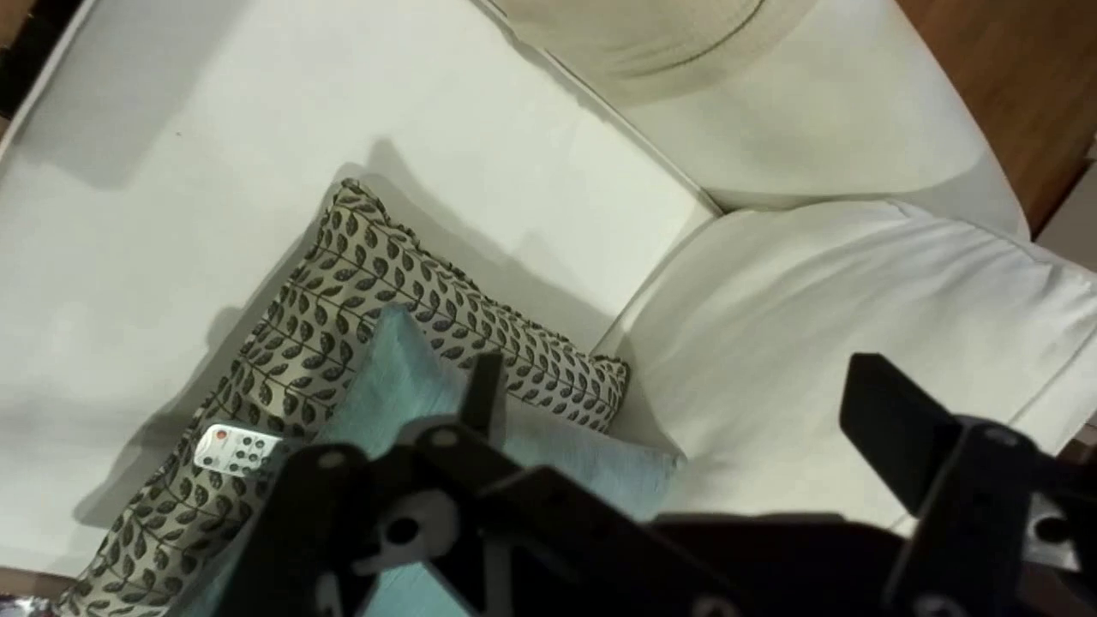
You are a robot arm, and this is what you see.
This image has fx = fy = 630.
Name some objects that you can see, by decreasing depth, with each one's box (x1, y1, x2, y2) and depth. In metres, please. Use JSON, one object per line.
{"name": "white cushion", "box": [600, 201, 1097, 526], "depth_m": 0.694}
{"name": "white cushion", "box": [496, 0, 1028, 238], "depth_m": 0.638}
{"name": "white sofa", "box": [0, 0, 1024, 575], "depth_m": 0.573}
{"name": "leaf patterned pillow", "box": [58, 179, 629, 617], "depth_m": 0.564}
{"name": "white remote control", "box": [193, 422, 299, 478], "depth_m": 0.534}
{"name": "teal pillow", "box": [171, 305, 679, 617], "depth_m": 0.467}

